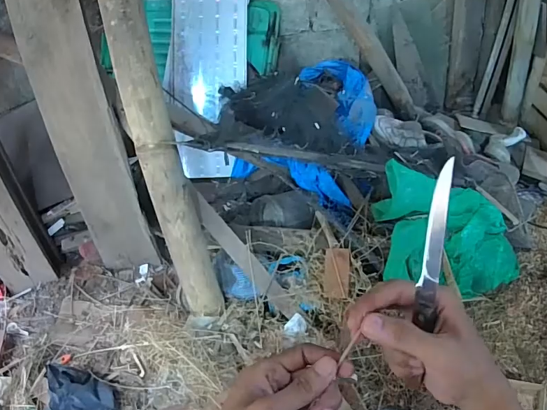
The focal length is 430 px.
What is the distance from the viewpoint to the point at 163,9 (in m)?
1.174

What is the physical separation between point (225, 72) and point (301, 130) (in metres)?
0.322

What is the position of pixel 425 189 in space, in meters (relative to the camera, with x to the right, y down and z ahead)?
(0.338, -0.040, 0.924)

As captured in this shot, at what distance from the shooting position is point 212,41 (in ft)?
3.808

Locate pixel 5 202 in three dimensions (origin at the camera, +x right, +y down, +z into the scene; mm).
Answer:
(-702, -25, 974)

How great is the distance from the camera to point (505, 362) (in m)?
0.799

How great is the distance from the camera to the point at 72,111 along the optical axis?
0.886m

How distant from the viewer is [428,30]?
1335mm

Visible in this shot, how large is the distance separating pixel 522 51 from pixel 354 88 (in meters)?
0.632

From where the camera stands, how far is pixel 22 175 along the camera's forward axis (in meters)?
1.086

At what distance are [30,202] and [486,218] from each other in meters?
1.195

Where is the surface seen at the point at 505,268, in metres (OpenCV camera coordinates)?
(0.526, 0.131, 0.870)

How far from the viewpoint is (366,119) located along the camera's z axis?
4.003 feet

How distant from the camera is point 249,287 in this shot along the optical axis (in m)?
0.976

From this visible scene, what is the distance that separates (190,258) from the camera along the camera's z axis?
899mm

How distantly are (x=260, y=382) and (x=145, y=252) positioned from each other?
0.905m

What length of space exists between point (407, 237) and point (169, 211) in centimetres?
51.3
